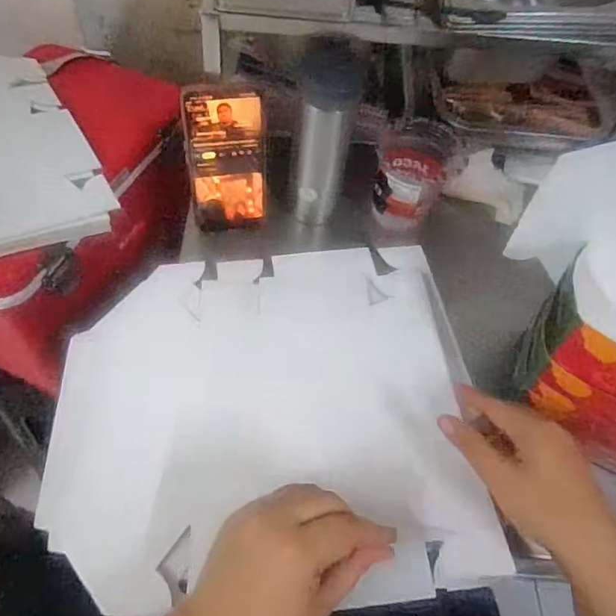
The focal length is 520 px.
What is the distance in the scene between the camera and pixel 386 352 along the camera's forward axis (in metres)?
0.496

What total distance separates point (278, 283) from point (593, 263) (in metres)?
0.287

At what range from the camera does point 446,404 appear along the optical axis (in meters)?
0.450

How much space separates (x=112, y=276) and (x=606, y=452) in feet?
1.828

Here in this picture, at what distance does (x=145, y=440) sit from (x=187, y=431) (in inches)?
1.39

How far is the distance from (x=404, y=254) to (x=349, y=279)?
0.072 m

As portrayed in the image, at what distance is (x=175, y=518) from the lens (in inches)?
16.43

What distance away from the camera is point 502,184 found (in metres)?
0.642

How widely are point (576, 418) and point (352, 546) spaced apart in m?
0.211

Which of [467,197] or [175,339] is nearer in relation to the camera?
[175,339]

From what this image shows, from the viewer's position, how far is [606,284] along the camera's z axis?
18.15 inches

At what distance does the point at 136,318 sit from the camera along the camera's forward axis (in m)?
0.499

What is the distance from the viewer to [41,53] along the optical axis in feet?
2.171

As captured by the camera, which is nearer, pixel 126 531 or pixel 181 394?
pixel 126 531

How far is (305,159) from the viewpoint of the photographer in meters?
0.518

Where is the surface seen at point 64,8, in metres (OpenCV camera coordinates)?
(-0.323, -0.397, 0.646)

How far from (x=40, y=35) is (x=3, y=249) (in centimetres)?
34.7

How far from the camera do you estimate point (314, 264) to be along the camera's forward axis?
22.08 inches

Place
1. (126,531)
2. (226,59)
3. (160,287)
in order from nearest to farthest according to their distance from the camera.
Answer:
(126,531), (160,287), (226,59)

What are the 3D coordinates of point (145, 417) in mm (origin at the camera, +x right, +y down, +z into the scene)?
(-142, 95, 455)

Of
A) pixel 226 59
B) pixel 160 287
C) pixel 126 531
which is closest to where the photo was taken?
pixel 126 531

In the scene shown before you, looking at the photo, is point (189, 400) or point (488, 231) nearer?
point (189, 400)

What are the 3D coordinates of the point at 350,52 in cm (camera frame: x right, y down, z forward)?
(3.8, -23.3, 46.2)
